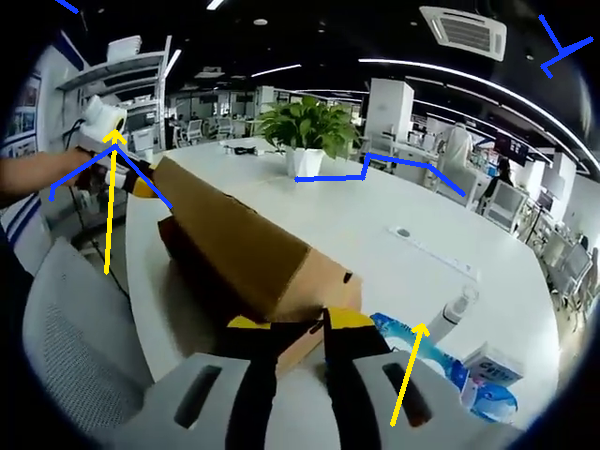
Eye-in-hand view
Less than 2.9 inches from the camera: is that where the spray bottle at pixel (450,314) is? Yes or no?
no
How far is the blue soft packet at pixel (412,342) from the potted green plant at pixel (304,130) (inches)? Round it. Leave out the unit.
24
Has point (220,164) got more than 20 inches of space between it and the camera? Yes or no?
yes
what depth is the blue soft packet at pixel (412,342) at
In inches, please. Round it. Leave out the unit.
7
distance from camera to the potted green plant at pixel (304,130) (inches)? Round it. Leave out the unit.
23
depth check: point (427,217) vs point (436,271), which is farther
point (427,217)
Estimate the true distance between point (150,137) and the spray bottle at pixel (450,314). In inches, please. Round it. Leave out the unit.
102
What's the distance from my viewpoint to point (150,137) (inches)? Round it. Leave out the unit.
63
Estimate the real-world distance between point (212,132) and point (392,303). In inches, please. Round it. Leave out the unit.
260
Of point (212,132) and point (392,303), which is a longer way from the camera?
point (212,132)
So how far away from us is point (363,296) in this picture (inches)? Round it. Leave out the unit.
12
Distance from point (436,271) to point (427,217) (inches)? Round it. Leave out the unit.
12
